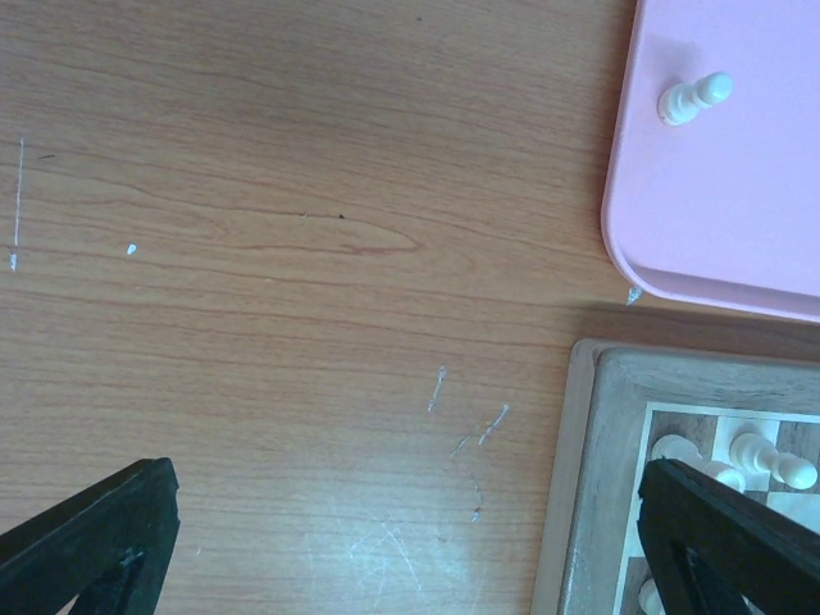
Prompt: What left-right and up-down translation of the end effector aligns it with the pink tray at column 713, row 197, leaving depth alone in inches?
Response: 5.2 inches to the right, 1.0 inches up.

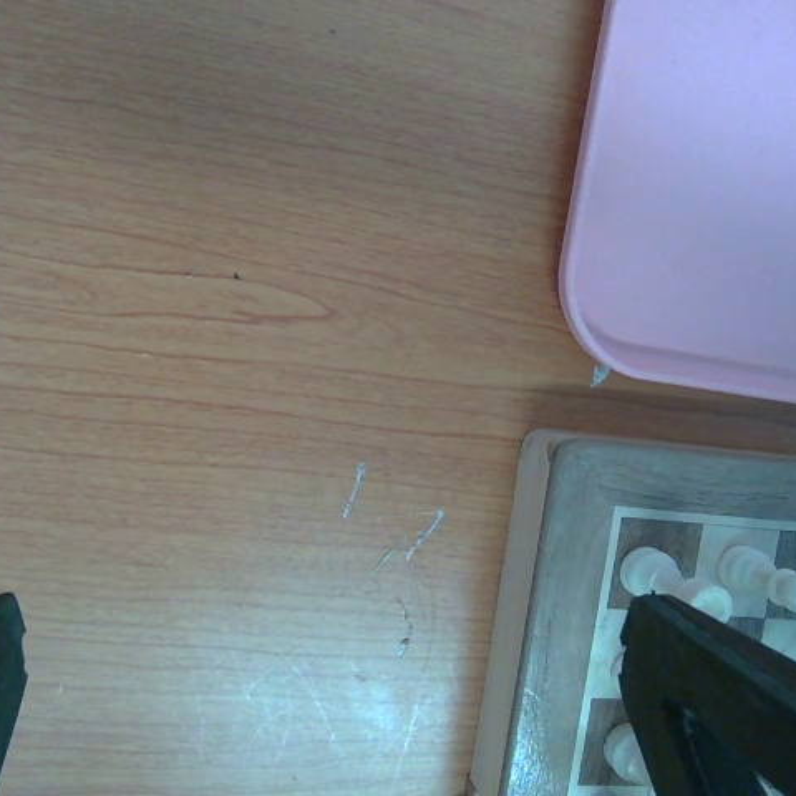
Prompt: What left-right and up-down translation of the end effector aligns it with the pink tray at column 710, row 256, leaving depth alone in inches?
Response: 5.4 inches to the right, 0.9 inches up.

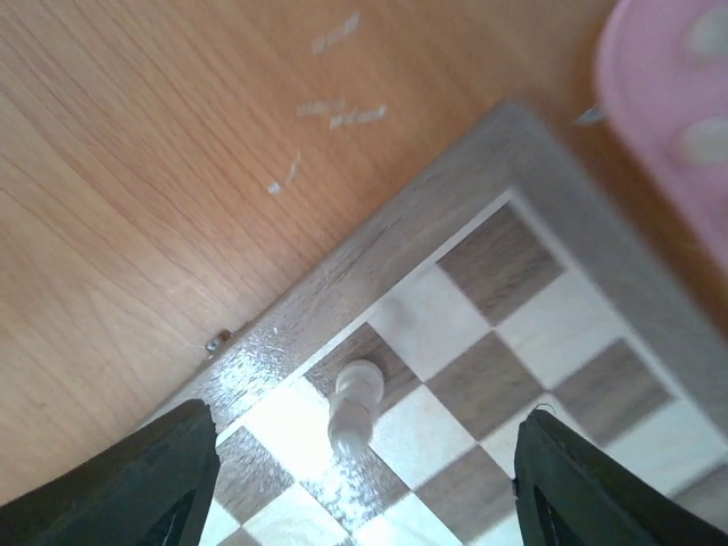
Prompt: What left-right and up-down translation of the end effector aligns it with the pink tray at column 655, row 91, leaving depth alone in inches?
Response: 3.9 inches to the right, 2.4 inches up.

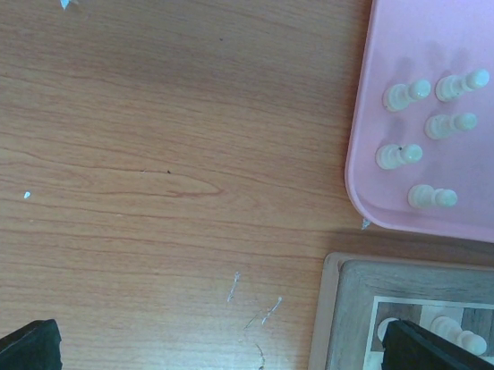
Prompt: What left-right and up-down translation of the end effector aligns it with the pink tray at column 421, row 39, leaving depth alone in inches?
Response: 4.9 inches to the right, 3.2 inches up.

